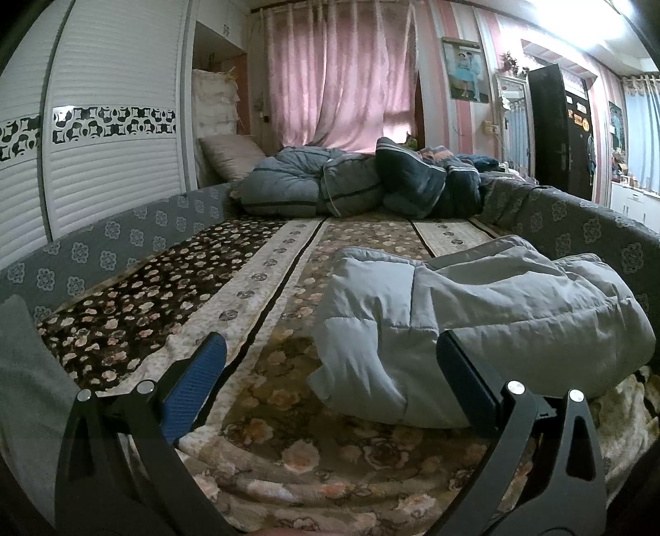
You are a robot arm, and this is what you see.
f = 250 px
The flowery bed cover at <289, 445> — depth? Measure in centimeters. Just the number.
23.2
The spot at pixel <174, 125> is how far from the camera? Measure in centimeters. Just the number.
121.0
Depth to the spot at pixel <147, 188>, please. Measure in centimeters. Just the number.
110.6
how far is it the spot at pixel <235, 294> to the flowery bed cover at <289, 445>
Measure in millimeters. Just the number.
442
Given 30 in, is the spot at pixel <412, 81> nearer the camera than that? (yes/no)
No.
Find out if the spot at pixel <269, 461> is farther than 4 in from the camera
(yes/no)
Yes.
